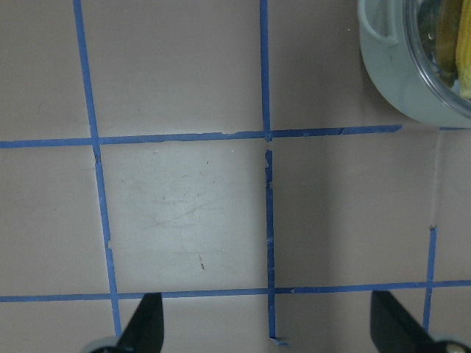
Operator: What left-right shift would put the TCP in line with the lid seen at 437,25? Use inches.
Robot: Close to 8.5in right.
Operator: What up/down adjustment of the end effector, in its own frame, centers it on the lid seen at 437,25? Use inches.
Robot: Shift 8.1in up.
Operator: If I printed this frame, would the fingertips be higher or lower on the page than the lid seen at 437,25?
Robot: In the frame, the fingertips appear lower than the lid seen at 437,25.
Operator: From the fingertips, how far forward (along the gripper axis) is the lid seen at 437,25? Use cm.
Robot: Roughly 25.7cm ahead of the tips.
